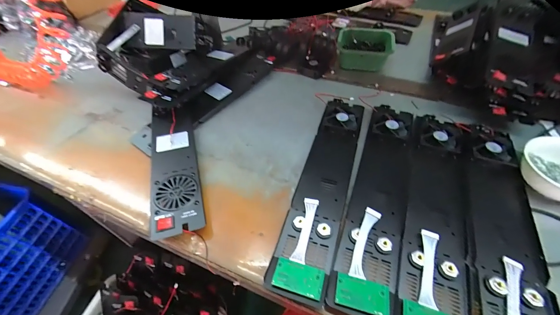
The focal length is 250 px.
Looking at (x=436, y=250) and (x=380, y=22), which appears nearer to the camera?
(x=436, y=250)

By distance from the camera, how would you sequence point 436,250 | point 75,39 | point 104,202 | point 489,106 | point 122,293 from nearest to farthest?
point 436,250 < point 104,202 < point 489,106 < point 122,293 < point 75,39

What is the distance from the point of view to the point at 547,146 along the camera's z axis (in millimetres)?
572

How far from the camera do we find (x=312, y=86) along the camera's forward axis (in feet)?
2.460

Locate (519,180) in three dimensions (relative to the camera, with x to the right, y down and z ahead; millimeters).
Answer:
(462, 44, 486)

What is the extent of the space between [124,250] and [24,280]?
0.363m

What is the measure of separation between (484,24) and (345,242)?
0.864 m

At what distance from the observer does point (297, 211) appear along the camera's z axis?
0.471m

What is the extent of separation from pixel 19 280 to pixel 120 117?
70.9 centimetres

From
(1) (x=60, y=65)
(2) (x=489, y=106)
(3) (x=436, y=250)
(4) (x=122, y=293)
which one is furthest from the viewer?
(1) (x=60, y=65)

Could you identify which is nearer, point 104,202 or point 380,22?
point 104,202

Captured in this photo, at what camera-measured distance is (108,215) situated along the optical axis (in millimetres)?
510

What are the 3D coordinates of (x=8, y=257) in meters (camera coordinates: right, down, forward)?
(-0.886, 0.326, 0.821)

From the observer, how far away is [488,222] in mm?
444

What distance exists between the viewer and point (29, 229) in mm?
872

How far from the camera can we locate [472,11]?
89.8 centimetres

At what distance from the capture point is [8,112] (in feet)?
2.516

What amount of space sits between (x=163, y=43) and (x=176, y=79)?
17.9 centimetres

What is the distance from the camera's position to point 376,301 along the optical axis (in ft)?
1.200

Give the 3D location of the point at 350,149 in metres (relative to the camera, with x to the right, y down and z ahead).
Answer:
(0.160, -0.017, 0.570)

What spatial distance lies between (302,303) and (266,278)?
66 millimetres

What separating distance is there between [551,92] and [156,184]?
93.2 cm

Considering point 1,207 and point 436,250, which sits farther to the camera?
point 1,207
